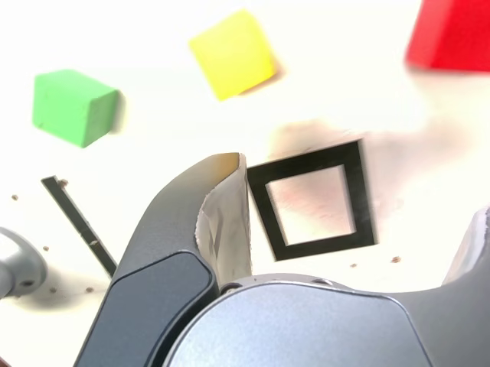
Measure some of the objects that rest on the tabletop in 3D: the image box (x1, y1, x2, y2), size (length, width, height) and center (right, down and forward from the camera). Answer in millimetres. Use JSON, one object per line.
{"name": "green block", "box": [33, 70, 119, 148], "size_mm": [41, 38, 42], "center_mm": [-121, -58, 219]}

